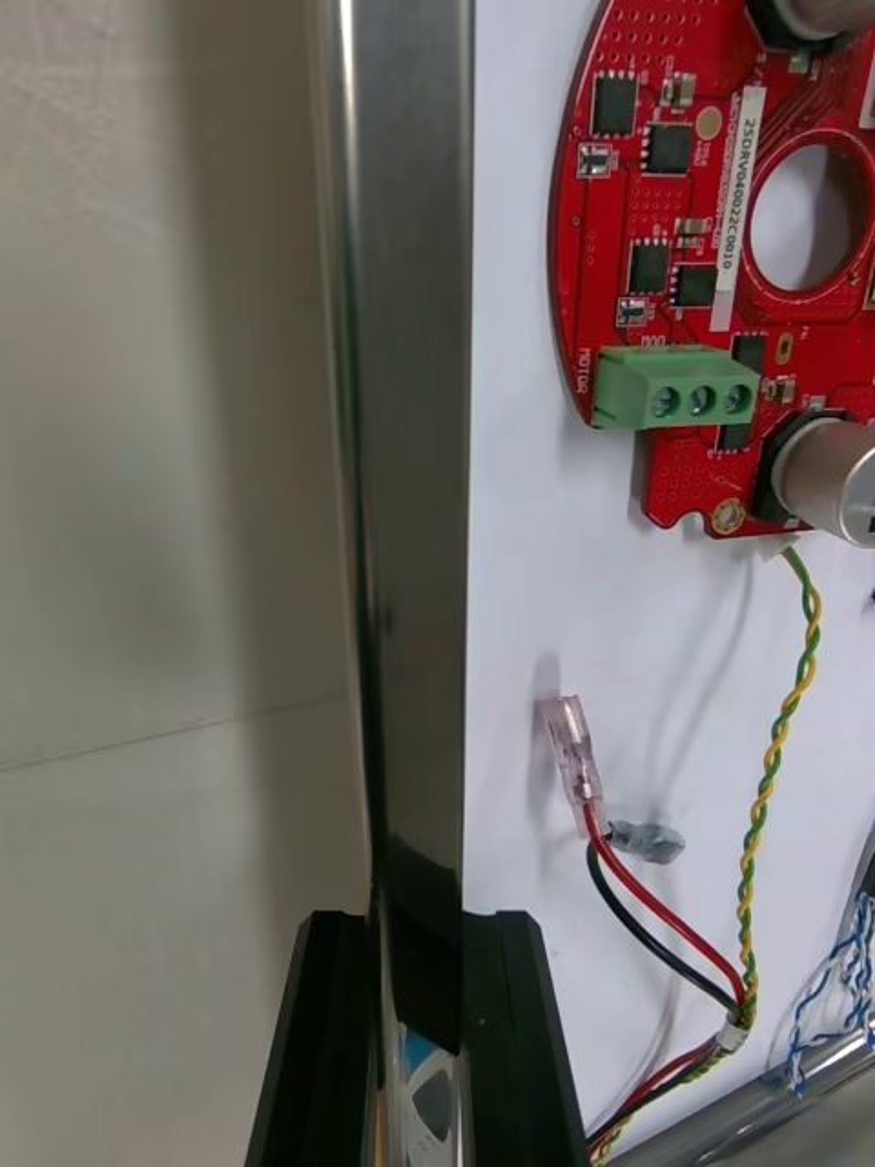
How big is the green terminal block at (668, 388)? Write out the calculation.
Real size ≈ 2.8 cm
Endpoints: (595, 388), (757, 388)
Size in pixels = 757 − 595 = 162 px
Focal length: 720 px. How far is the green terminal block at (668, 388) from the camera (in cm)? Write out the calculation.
Depth = focal length × real size ÷ size in pixels = 720 × 2.8 ÷ 162 = 12.4 cm
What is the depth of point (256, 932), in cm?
14.4
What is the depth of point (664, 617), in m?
0.151
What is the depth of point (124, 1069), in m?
0.144
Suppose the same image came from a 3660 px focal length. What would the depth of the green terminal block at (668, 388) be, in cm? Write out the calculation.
Depth = focal length × real size ÷ size in pixels = 3660 × 2.8 ÷ 162 = 63.3 cm
